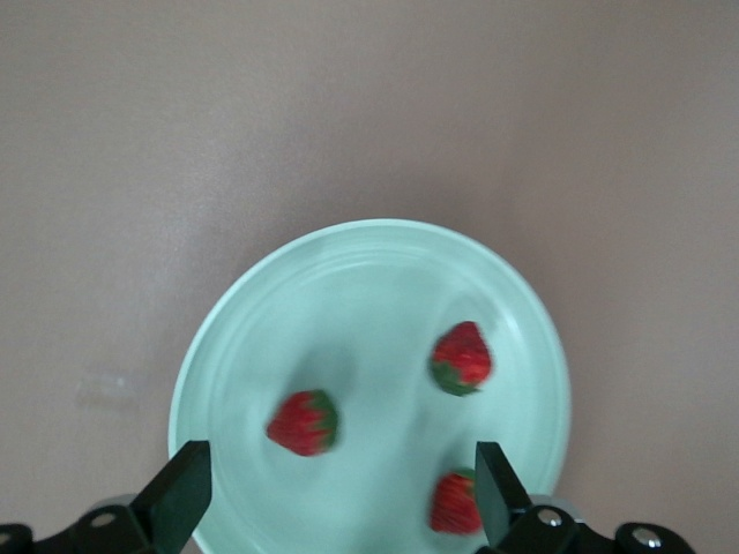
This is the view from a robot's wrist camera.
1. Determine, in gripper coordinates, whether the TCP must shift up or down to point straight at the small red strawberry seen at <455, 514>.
Go down.
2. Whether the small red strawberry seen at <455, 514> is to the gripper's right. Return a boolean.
true
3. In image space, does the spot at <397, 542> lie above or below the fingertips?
In the photo, the spot at <397, 542> is below the fingertips.
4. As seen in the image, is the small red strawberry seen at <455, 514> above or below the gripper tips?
The small red strawberry seen at <455, 514> appears below the gripper tips in the image.
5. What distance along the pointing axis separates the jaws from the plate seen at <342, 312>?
Around 71 mm to go.
